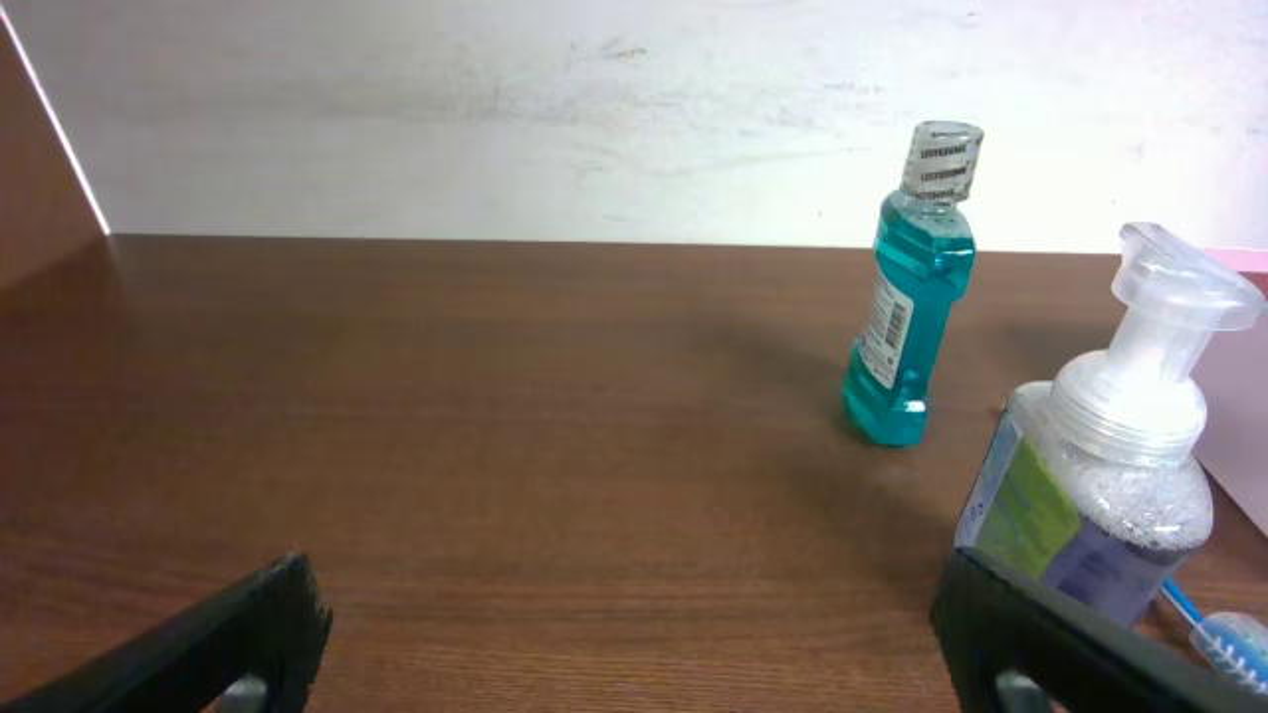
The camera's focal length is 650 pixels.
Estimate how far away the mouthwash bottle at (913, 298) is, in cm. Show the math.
Actual size ≈ 17.7 cm
Edges: (883, 444), (952, 120)
Size in pixels = √((952 - 883)² + (444 - 120)²) = 331 px
Depth = focal length × actual size / size in pixels = 650 × 17.7 / 331 = 34.8 cm
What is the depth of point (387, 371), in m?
0.448
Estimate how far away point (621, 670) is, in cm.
26.4
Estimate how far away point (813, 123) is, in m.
0.564
